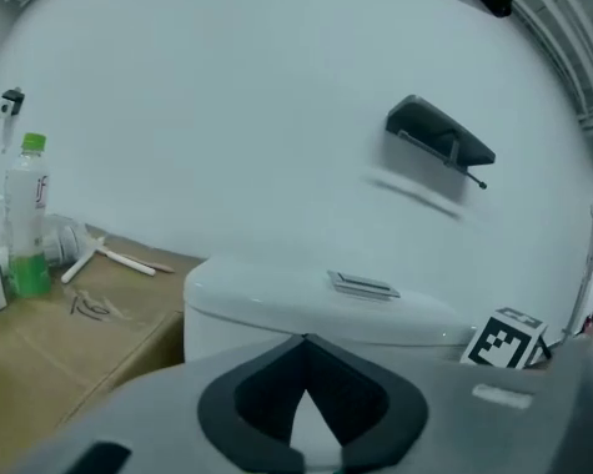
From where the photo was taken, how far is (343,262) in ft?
1.366

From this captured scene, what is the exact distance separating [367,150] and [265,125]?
0.231 metres

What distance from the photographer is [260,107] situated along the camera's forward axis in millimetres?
363

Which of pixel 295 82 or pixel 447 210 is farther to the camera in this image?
pixel 447 210

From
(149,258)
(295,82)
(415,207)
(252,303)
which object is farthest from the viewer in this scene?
(415,207)

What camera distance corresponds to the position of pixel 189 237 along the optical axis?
38.1 cm

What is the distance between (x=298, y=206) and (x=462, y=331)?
349 millimetres

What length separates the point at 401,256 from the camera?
428 mm

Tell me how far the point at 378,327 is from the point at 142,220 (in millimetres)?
497

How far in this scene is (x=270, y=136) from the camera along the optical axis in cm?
37.3

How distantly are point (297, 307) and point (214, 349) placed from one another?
3.58 inches

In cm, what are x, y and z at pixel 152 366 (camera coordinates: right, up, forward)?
(-13.8, -12.2, 13.1)

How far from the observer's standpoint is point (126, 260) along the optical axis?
27.4cm

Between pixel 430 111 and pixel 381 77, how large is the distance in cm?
17.3

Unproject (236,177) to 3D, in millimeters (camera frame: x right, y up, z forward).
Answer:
(-125, 125, 377)

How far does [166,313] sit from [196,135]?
14.27 inches

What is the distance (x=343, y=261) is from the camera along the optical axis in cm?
41.6

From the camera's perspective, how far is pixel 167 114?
0.347 m

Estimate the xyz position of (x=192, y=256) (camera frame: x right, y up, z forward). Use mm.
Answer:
(-229, -41, 384)

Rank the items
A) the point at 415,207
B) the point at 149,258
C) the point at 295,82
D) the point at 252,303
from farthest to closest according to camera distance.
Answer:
the point at 415,207, the point at 295,82, the point at 149,258, the point at 252,303

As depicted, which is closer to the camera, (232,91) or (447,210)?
(232,91)

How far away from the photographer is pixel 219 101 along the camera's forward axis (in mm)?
354

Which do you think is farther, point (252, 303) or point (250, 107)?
point (250, 107)
